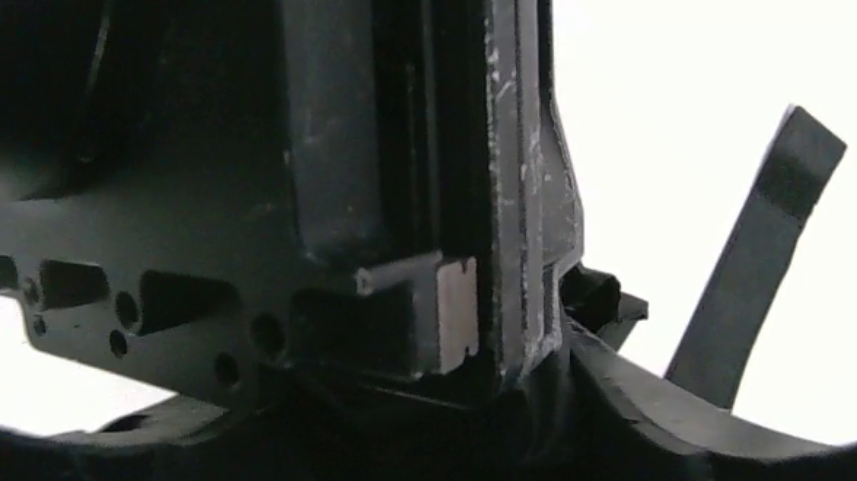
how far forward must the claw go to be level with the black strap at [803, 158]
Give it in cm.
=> 9.2 cm.
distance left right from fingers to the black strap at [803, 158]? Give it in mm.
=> 147 mm to the right.
